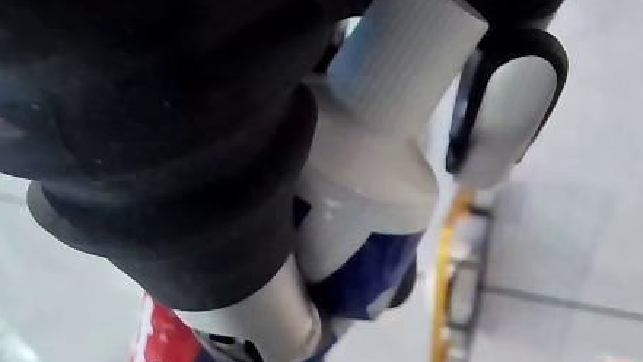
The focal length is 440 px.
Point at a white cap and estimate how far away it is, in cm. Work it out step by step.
Position in the image: (390, 75)
Edge pixels: (358, 23), (449, 83)
Span in pixels = sqrt((449 - 358)^2 + (83 - 23)^2) = 109 px
Actual span: about 2.1 cm
Depth = focal length * actual span / span in pixels = 440 * 2.1 / 109 = 8.5 cm
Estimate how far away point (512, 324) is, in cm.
72.4
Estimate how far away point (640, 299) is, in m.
0.598
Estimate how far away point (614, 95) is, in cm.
46.3
